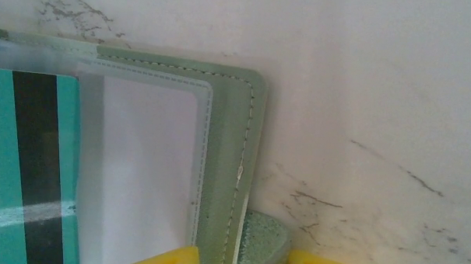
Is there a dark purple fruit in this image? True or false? False.
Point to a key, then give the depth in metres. I can't find the key in this picture.
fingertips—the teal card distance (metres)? Around 0.082 meters.
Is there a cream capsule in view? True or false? False.
